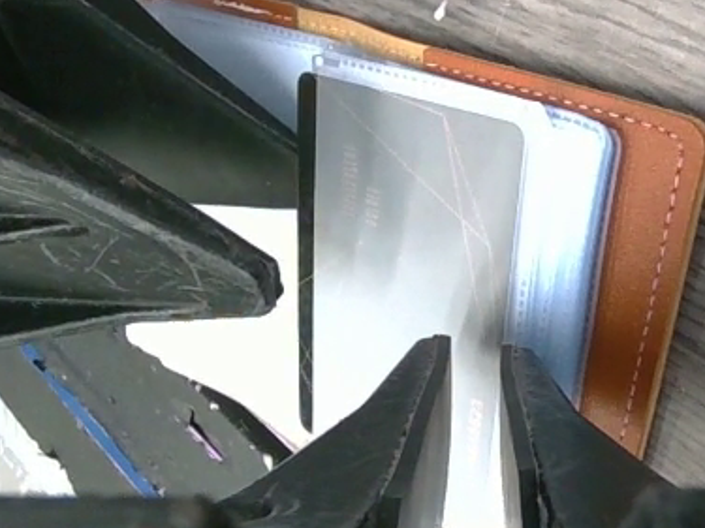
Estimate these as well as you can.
I want to know how far pixel (553,294) is from the camera. Measure in cm. Answer in a sentence.
I'd say 13.6cm.
I want to know how far pixel (384,423) is from the camera. Measure in cm. Answer in a sentence.
I'd say 10.1cm.
I want to know how far the silver-grey card at (407,230) is from the camera. Measure in cm. Answer in a sentence.
I'd say 15.6cm.
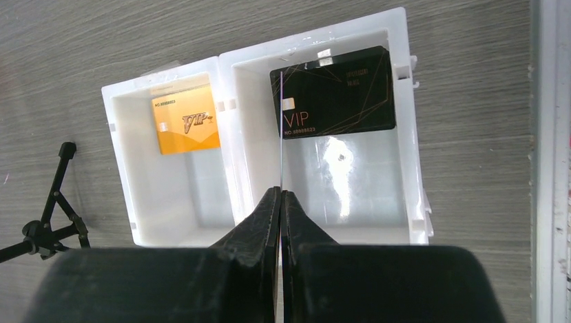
I want to know how far the black card at (335,91) is from the camera. Measure in cm. Answer in a sentence.
I'd say 21.6cm.
I want to know how far the thin card at (282,133) is from the camera. Measure in cm. Answer in a sentence.
I'd say 23.7cm.
I want to know how far pixel (344,198) is from the camera. Measure in cm. Answer in a sentence.
I'd say 26.9cm.
